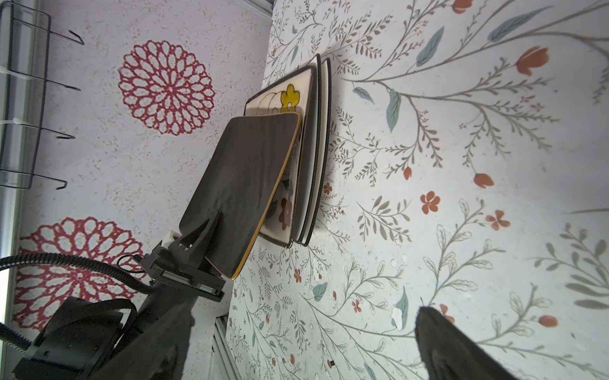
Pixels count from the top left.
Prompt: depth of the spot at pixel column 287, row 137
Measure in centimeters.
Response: About 30.0 cm.

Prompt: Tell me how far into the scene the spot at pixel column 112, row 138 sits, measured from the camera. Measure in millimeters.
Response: About 439 mm.

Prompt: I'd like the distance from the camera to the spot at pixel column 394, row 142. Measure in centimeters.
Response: About 22.3 cm.

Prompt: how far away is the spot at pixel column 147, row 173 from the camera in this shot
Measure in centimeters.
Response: About 47.8 cm.

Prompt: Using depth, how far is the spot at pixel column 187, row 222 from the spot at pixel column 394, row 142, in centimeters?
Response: About 34.0 cm.

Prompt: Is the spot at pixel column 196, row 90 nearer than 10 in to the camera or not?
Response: No.

